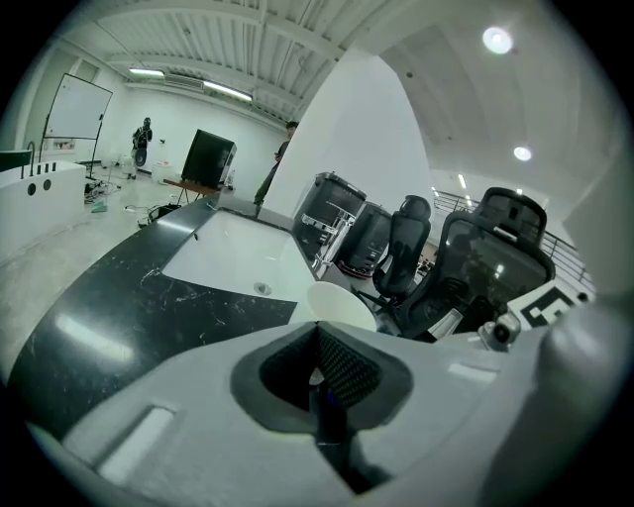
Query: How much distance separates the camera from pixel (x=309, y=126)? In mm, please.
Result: 1043
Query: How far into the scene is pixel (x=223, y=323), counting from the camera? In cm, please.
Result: 14.5
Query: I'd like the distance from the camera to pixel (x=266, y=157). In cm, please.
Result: 376.9
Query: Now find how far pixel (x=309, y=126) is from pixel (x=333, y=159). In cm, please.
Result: 57.1
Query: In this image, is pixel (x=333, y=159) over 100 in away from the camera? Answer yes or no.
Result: No
